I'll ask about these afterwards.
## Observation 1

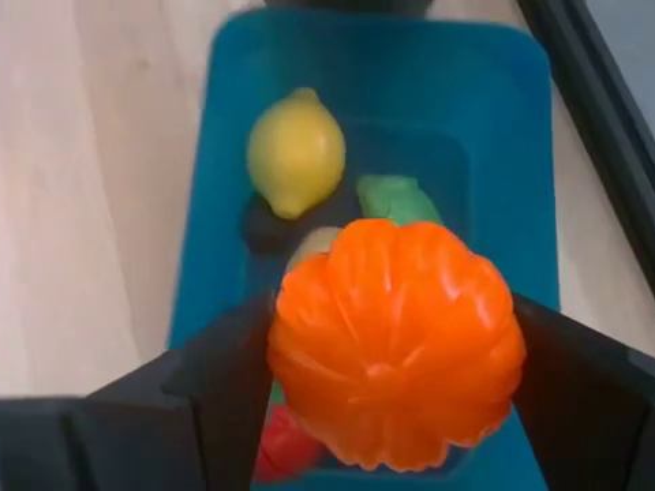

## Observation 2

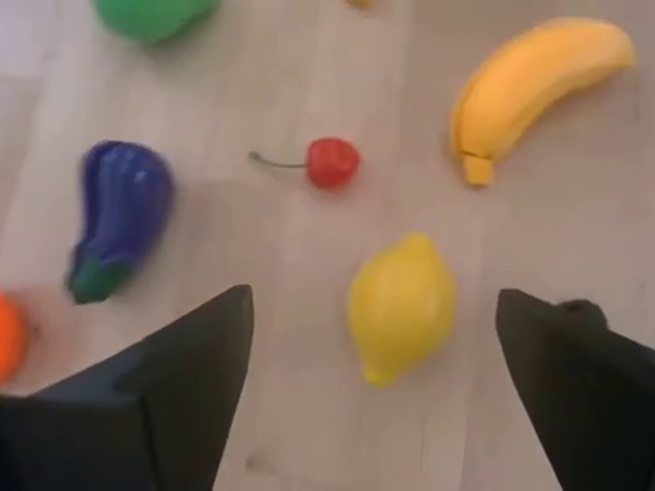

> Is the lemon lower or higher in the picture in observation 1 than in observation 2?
higher
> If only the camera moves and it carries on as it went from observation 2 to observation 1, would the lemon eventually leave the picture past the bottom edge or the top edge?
the top edge
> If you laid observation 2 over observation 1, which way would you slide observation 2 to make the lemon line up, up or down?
up
